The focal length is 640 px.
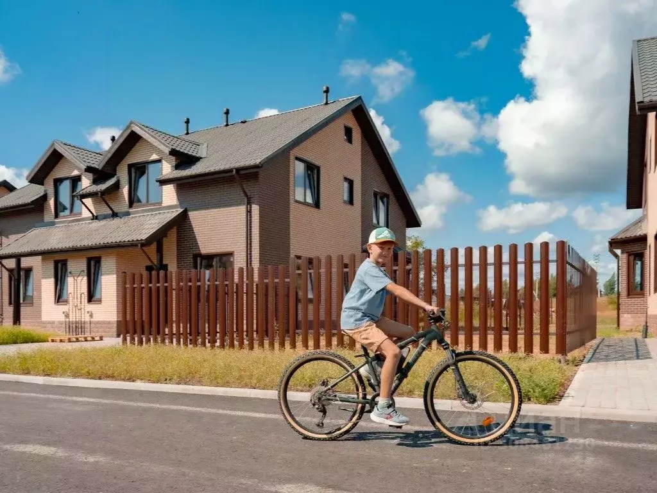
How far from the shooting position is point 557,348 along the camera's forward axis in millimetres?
10422

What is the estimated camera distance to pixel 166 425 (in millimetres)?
6297

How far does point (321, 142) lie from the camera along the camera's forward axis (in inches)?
904

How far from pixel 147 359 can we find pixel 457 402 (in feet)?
23.2

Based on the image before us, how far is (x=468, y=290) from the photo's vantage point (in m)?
11.1

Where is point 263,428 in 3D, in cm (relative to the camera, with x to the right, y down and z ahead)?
(-61, 171, 605)

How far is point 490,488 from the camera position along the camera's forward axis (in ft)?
13.5

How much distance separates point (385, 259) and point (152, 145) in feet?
59.0

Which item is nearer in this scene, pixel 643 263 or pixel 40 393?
pixel 40 393

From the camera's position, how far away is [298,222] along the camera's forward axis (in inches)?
848

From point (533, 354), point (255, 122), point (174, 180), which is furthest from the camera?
point (255, 122)

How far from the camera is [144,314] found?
1479 centimetres

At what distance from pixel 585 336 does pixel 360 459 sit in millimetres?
12045

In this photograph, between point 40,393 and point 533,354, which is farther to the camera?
point 533,354

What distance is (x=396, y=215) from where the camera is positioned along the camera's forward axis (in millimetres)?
29094

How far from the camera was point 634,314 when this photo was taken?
25078 mm

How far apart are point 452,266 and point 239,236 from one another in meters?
9.69

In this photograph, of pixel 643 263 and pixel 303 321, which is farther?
pixel 643 263

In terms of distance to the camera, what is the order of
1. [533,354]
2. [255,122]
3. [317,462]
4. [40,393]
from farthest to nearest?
[255,122] > [533,354] > [40,393] > [317,462]

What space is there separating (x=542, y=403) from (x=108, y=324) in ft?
57.3

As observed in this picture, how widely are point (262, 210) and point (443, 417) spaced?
14674 millimetres

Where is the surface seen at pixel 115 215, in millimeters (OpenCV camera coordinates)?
(-7440, -1089, 22562)

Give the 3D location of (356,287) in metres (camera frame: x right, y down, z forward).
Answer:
(0.24, 0.36, 5.57)
